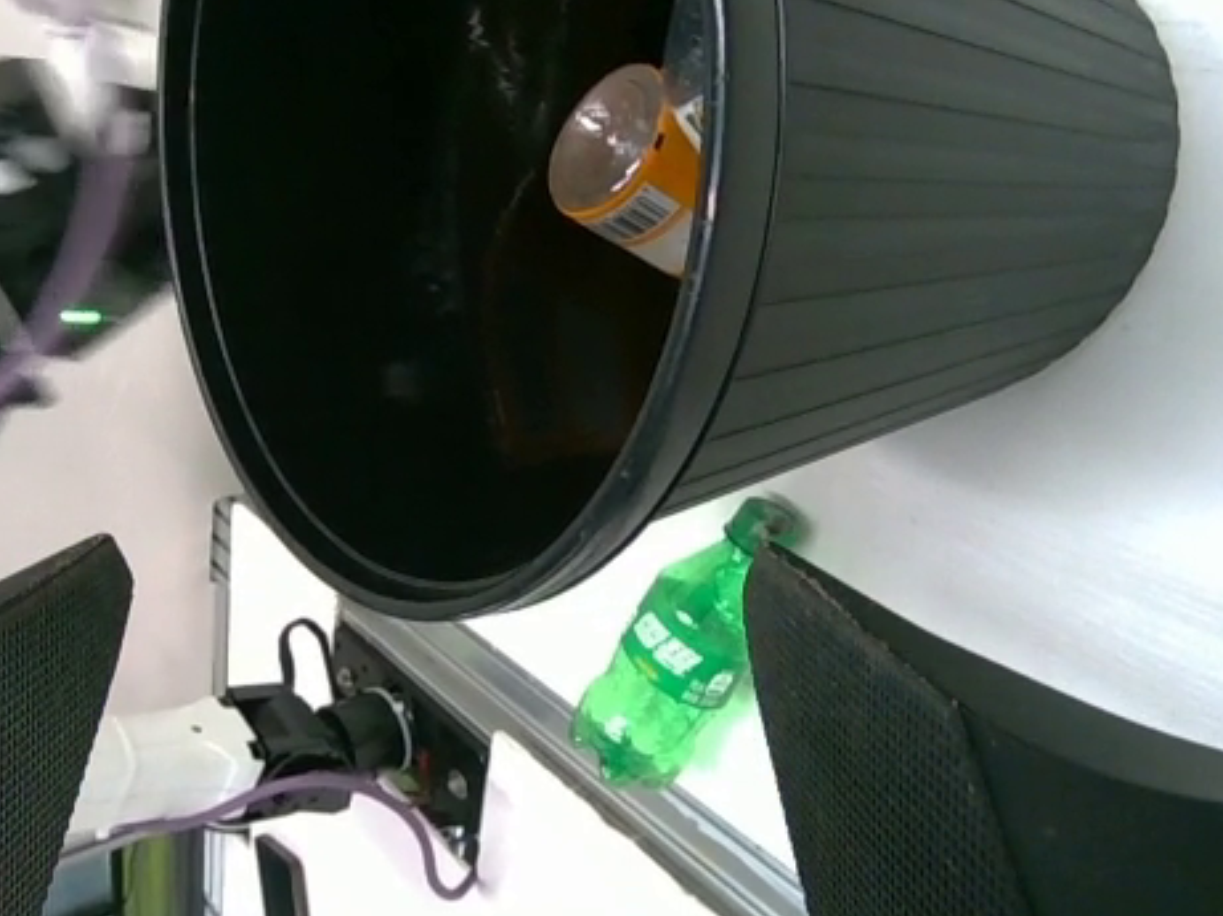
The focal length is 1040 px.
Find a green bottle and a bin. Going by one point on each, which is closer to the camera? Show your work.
Green bottle: pixel (680, 659), depth ≈ 48.4 cm
Bin: pixel (462, 394), depth ≈ 38.0 cm
Depths: 38.0 < 48.4
Closer to the camera: bin
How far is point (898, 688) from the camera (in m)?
0.09
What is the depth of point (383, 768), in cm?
74.9
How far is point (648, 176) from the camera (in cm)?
37.4
